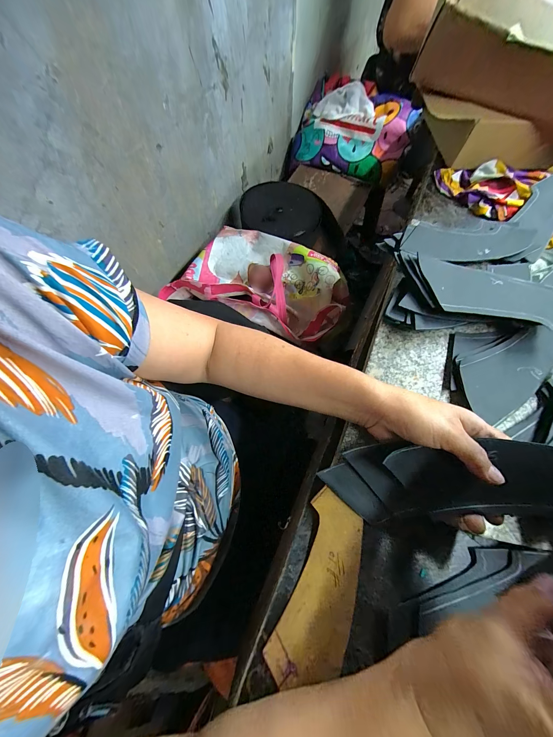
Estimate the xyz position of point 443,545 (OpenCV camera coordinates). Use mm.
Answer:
(172, 182, 252)

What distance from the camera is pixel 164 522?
0.831 feet

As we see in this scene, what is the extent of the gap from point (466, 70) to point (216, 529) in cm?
88.9

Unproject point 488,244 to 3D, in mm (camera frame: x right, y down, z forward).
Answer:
(302, -177, 348)

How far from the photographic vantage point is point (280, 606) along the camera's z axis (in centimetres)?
22.8

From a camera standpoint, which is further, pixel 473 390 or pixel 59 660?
pixel 473 390

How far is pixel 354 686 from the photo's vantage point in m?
0.176

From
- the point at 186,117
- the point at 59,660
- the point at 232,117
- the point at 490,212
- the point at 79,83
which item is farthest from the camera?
the point at 232,117

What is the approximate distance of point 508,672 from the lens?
0.445 ft

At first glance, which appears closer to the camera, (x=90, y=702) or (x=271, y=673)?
(x=271, y=673)

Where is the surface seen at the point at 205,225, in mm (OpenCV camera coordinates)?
(-195, -394, 674)

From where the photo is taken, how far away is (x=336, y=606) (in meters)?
0.226

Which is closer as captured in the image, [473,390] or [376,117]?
[473,390]

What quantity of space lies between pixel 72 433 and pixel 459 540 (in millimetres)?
369

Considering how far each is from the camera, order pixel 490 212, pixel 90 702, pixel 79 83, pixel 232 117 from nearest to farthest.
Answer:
pixel 90 702 → pixel 79 83 → pixel 490 212 → pixel 232 117

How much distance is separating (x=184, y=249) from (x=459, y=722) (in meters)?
0.795

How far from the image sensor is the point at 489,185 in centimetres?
41.6

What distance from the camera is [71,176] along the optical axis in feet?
1.198

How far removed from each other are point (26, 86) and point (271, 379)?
459mm

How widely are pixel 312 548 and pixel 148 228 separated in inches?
24.97

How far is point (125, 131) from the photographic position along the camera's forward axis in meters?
0.402

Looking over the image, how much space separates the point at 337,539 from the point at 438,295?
29.0 cm

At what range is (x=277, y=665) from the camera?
21.2cm
